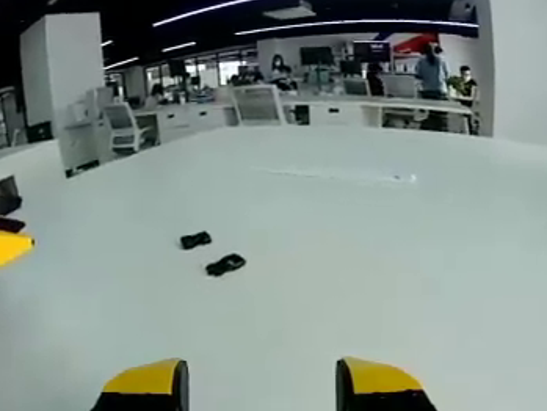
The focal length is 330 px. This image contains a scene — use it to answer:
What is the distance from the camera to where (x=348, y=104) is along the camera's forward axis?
2.457m

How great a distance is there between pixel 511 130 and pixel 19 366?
2.906m

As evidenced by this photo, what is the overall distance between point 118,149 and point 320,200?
3504 mm

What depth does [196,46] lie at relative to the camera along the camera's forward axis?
518.6 cm

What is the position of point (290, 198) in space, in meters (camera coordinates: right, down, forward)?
(0.024, -0.010, 0.471)

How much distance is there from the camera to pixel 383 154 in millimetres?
713

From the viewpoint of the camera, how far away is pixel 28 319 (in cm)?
20.8

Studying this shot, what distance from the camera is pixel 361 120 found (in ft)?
8.052

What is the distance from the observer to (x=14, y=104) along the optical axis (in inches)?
164.96

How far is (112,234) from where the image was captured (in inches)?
14.73

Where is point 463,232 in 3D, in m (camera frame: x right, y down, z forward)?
(0.215, 0.028, 0.334)

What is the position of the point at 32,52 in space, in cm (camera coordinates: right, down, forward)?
(-355.3, -236.4, 362.1)

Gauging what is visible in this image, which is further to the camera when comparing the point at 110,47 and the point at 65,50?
the point at 110,47

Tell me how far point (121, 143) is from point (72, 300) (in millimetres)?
3548

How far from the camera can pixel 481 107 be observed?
8.003 ft

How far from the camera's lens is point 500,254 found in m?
0.277

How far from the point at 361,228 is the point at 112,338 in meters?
0.273

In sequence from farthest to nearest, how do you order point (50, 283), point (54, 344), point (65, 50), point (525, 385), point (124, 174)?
point (65, 50) → point (124, 174) → point (50, 283) → point (54, 344) → point (525, 385)

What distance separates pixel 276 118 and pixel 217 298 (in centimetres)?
241.6

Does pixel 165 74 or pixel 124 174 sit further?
pixel 165 74

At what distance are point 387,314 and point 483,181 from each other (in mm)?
470

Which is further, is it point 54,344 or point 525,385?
point 54,344

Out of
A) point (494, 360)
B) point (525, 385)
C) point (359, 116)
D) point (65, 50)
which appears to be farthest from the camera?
point (65, 50)
